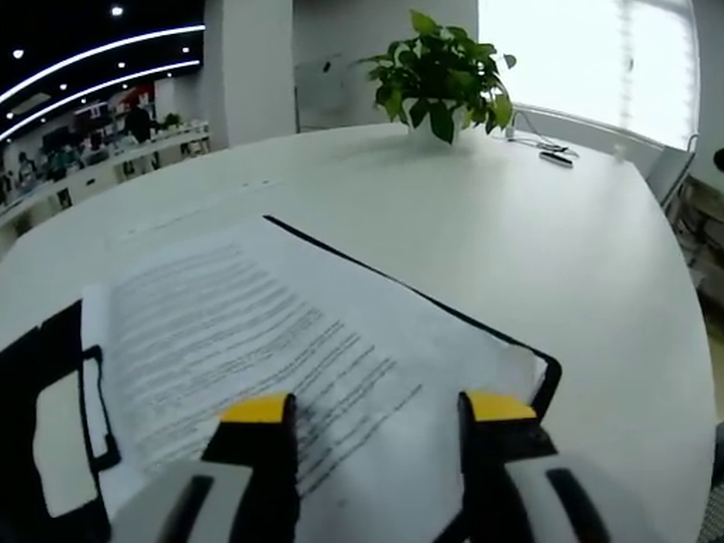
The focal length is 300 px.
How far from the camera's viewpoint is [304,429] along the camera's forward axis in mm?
109

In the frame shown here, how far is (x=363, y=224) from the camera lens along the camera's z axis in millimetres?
297

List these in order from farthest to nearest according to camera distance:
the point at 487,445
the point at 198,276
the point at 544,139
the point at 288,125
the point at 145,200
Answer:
the point at 288,125 > the point at 544,139 > the point at 145,200 > the point at 198,276 > the point at 487,445

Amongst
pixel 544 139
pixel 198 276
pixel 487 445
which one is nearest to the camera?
pixel 487 445

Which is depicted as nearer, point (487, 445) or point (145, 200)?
point (487, 445)

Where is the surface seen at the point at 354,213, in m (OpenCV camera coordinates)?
(-0.008, -0.065, 0.325)

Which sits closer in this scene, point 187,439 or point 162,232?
point 187,439

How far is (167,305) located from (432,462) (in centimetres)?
19.1

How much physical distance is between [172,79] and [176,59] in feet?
1.54

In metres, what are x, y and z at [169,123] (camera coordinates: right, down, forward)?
(-3.537, -2.614, 4.015)

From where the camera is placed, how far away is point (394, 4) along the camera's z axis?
6.446 ft

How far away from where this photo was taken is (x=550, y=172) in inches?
20.97

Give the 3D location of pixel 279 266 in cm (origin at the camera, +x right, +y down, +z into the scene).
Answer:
(-6.3, -0.3, 21.9)

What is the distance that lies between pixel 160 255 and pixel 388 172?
1.213 feet

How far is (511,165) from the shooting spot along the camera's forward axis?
0.56m

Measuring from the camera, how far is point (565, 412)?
11.1 cm

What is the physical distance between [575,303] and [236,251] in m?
0.28

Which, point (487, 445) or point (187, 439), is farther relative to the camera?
point (187, 439)

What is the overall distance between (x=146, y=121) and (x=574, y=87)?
4772mm

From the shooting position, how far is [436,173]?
0.46m

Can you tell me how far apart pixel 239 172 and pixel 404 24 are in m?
2.63

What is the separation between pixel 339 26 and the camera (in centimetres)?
247.9

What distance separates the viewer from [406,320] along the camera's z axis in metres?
0.16
